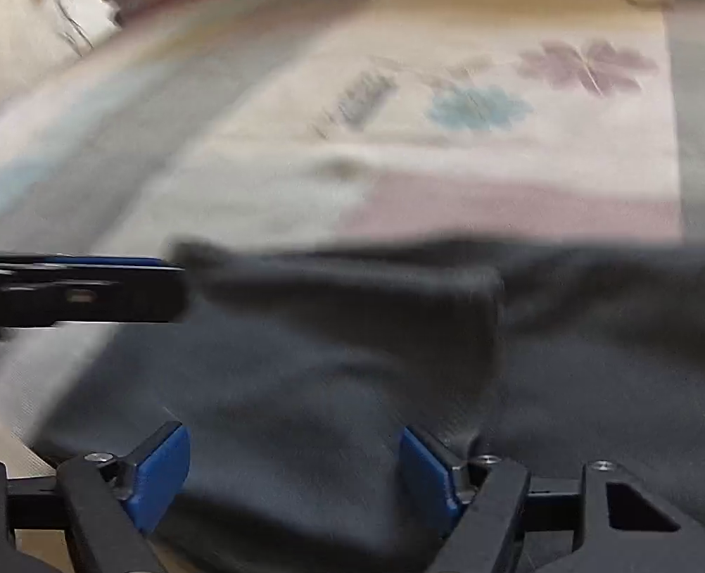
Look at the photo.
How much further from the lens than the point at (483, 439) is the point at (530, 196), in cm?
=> 9.9
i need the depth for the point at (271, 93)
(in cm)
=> 44.2
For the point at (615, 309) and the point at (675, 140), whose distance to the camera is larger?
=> point at (675, 140)
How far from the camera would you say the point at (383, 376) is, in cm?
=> 17.5
